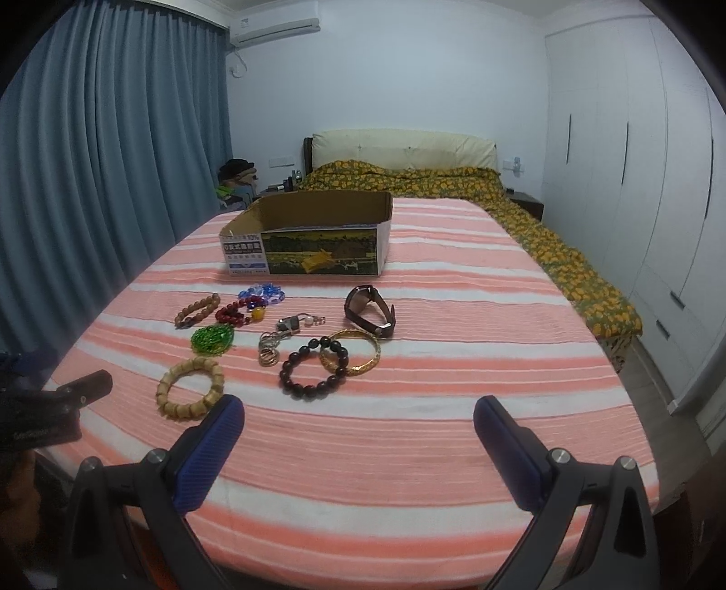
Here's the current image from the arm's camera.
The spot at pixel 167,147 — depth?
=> The depth is 128.6 centimeters.
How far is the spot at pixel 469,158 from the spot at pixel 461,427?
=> Close to 248.7 centimeters.
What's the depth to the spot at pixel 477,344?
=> The camera is 30.4 centimeters from the spot at pixel 477,344.
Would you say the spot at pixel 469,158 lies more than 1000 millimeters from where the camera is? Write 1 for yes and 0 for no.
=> 1
